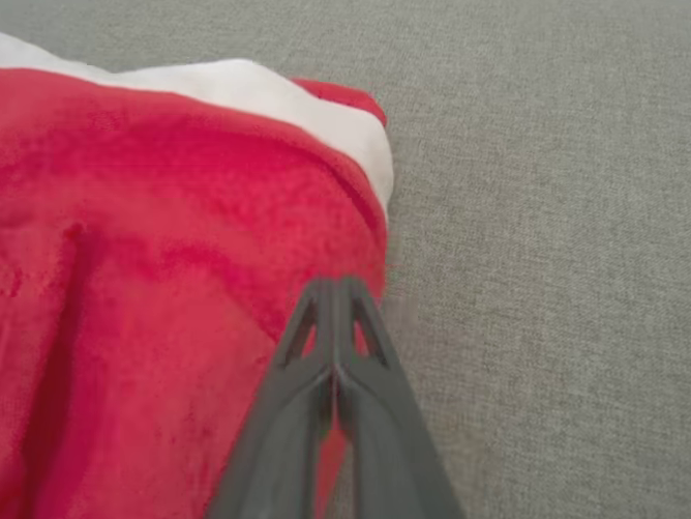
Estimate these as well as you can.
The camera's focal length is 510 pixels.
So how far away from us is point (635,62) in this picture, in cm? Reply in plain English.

Seen from the camera, point (635,62) lies at a depth of 21.4 cm.

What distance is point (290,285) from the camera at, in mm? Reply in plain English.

The distance between the lens and point (290,285) is 123 mm.

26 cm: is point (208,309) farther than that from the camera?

No.

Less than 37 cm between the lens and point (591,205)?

Yes.

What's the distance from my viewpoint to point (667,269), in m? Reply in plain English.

In this image, the depth of point (667,269) is roughly 0.157 m.

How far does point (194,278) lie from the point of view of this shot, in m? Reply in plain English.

The estimated depth of point (194,278) from the camera is 0.123 m.

